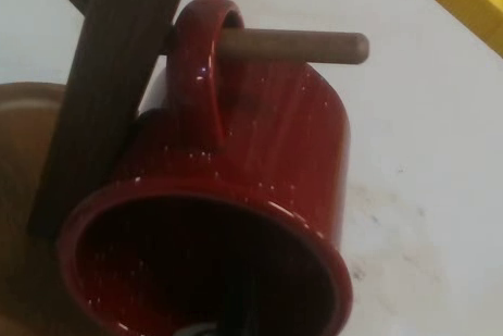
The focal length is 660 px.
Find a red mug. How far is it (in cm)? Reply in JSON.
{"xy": [227, 182], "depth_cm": 19.5}
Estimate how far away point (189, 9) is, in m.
0.200
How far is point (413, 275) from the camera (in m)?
0.378
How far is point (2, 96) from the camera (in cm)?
31.3
